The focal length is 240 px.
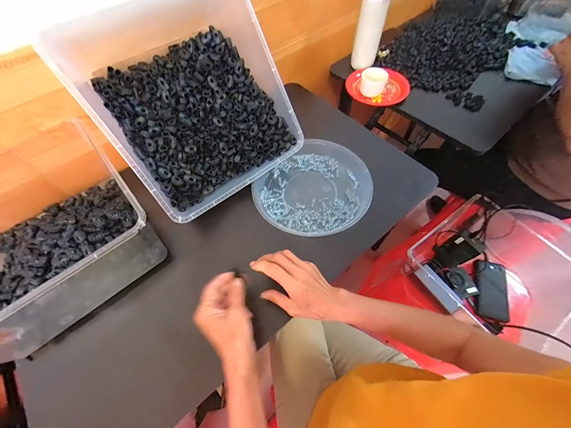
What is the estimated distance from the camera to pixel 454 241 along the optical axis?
69.6 cm

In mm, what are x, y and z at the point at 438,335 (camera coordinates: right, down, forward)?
(219, 173, 344)

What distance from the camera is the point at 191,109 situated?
17.99 inches

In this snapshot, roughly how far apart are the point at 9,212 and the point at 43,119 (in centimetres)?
20.9

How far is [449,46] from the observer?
72.0 centimetres

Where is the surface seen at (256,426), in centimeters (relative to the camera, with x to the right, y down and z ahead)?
(-3.5, 25.3, 28.6)

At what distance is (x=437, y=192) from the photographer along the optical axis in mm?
1341

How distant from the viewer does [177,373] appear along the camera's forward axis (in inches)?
16.08

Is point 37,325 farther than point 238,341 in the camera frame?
Yes

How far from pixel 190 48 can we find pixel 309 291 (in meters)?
0.490

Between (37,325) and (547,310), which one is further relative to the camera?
(547,310)

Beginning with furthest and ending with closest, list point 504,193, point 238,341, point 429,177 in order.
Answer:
point 504,193 > point 429,177 > point 238,341

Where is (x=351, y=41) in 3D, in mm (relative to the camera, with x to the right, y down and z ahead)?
(192, -504, 702)

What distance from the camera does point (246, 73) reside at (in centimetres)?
47.9

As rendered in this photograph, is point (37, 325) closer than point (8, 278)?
Yes

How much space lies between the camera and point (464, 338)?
0.329 meters

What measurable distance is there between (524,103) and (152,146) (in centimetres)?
100.1

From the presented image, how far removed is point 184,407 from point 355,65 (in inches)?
36.71

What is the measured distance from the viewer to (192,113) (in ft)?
1.503

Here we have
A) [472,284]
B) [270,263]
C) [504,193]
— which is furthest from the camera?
[504,193]

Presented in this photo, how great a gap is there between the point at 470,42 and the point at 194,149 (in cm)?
87.4

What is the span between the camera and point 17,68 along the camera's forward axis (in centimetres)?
36.2

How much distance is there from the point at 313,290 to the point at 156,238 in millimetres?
287
